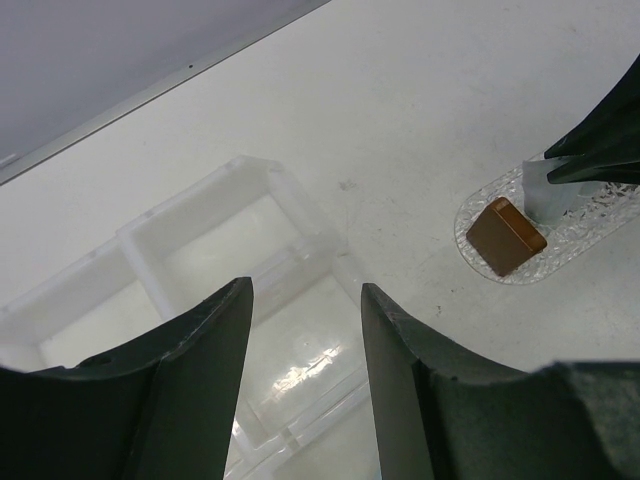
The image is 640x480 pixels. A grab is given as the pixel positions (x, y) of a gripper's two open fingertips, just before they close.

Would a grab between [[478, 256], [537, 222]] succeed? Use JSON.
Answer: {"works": true}

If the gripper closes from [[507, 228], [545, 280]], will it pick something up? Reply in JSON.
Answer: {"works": false, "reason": "finger_hits_object"}

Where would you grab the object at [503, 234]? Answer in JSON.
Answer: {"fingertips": [[479, 208], [533, 265]]}

